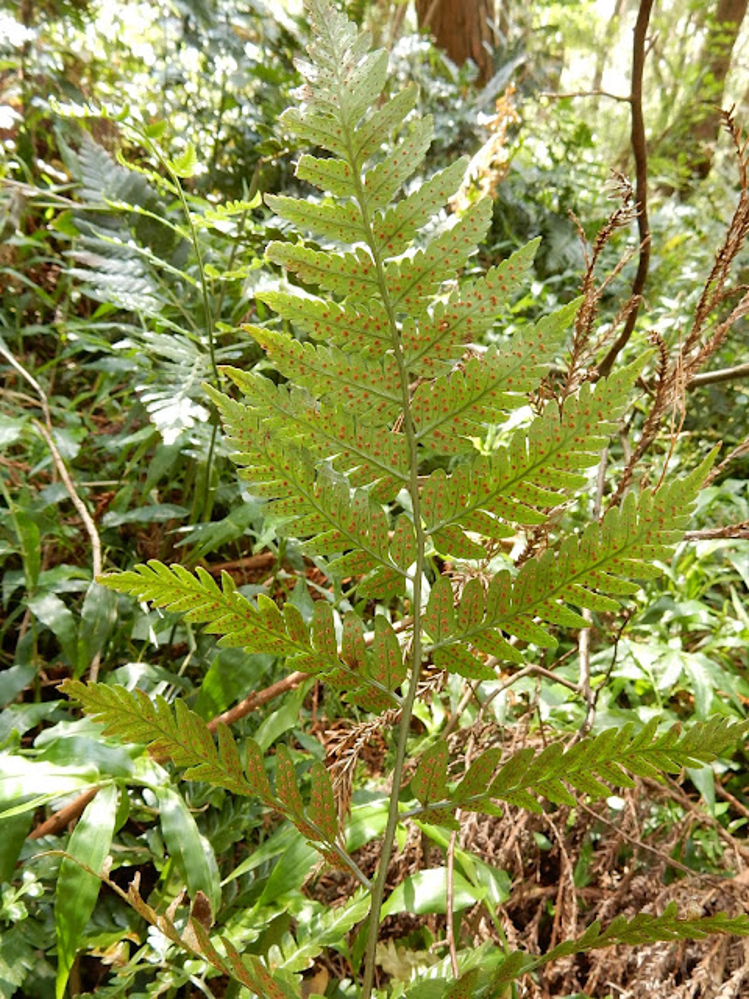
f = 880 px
teleop here, will the broad green leaf at (80, 879) fit between the pads at 0.01 m open? Yes or no? Answer: No
What's the grasp width for the dried brown frond at (596, 289)? Answer: 0.033 m
Which one is farther, camera-wise: the fern leaf at (575, 576) or the broad green leaf at (80, 879)? Answer: The broad green leaf
Please give distance of the fern frond at (214, 756) from the broad green leaf at (80, 879). Answer: 0.235 m
